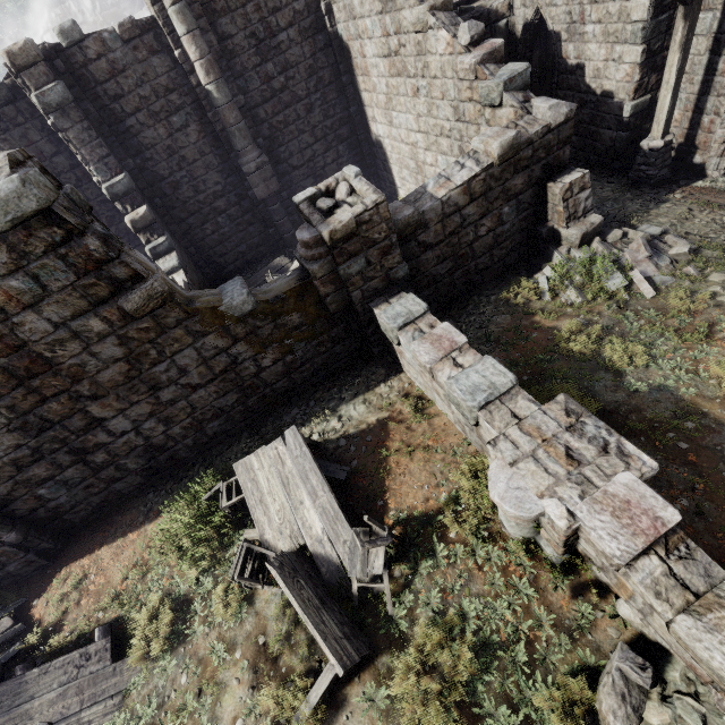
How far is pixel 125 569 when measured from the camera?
22.7ft

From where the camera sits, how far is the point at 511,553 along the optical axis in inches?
196

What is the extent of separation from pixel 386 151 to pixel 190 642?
1528 centimetres

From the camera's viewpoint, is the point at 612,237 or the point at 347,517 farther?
the point at 612,237

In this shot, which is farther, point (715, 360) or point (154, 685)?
point (715, 360)

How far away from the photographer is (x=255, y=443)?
26.9 feet

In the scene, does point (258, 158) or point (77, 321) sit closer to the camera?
point (77, 321)

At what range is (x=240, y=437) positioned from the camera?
27.9 feet

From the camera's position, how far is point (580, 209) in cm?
830

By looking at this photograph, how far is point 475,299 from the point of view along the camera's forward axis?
911 cm

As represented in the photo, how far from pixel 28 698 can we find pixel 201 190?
14.1 metres

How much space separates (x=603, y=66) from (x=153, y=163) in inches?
562

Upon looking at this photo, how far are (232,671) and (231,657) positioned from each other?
6.3 inches

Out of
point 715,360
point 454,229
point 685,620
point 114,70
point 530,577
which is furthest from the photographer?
point 114,70

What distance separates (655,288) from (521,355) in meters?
3.09

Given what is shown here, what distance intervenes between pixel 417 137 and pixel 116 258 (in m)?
9.81

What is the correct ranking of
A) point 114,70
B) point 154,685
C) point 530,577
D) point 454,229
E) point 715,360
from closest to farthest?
1. point 530,577
2. point 154,685
3. point 715,360
4. point 454,229
5. point 114,70

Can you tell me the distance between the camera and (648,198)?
32.1ft

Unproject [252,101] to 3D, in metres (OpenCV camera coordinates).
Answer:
(-3.87, -9.16, 12.71)

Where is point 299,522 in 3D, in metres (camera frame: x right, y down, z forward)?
(-1.03, 2.63, 5.94)

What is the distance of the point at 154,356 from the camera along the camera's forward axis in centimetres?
668

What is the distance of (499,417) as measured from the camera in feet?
16.3

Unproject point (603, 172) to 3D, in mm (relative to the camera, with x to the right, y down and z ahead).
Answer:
(7621, -6007, 11477)
